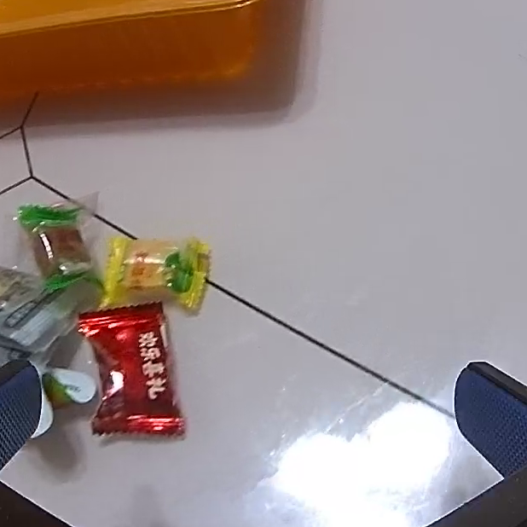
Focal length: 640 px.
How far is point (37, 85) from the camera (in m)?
0.360
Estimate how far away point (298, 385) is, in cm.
22.8
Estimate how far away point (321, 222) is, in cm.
26.8
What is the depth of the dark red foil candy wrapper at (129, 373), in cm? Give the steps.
Actual size ~ 2.8 cm
Edges: (99, 378), (172, 368)
Size in pixels = sqrt((172 - 99)**2 + (378 - 368)**2) = 74 px
Distance from the camera = focal length * actual size / size in pixels = 640 * 2.8 / 74 = 24.2 cm
